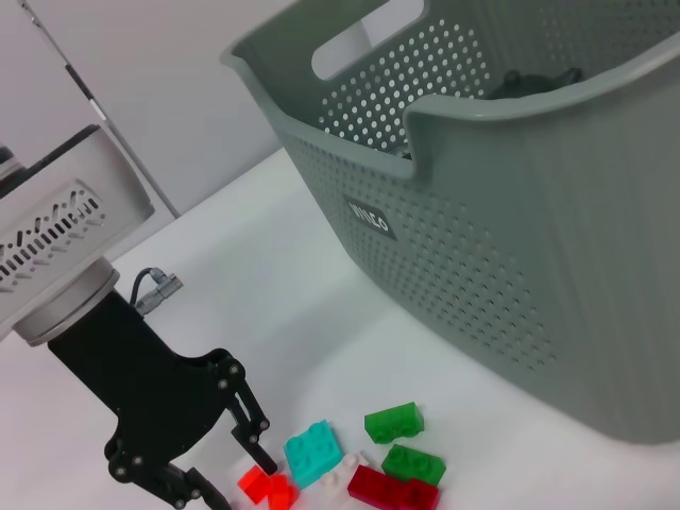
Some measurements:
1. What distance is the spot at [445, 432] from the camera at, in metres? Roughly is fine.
0.37 meters.
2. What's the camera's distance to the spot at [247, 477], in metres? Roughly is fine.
0.39 meters.
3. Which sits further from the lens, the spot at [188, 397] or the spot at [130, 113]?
The spot at [130, 113].
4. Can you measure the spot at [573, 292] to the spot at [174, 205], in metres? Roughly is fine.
0.63 meters.
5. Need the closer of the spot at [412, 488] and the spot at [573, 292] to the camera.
The spot at [573, 292].
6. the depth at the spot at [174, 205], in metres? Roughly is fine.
0.79 meters.
